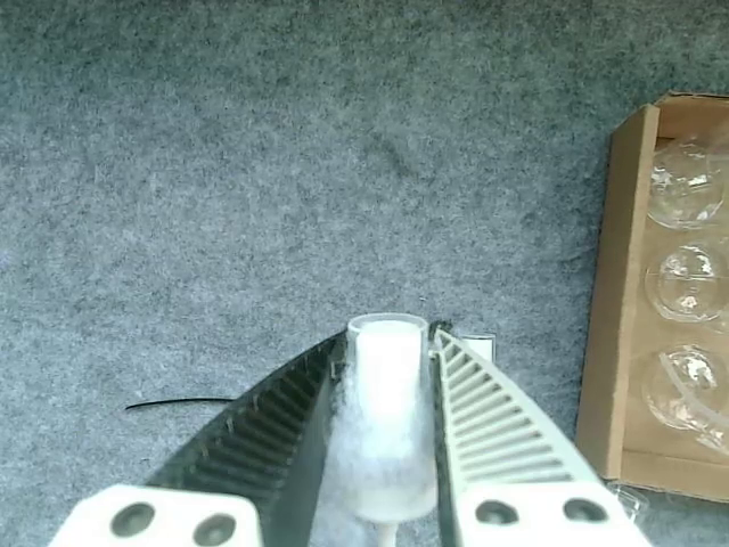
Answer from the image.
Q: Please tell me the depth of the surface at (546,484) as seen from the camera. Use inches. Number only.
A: 3.1
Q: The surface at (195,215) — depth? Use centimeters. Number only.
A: 26.1
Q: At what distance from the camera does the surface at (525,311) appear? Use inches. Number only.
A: 9.7
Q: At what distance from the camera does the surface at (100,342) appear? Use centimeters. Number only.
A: 26.7
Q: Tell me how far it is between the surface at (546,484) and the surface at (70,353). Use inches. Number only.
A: 10.3
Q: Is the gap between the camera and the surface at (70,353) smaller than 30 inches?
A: yes
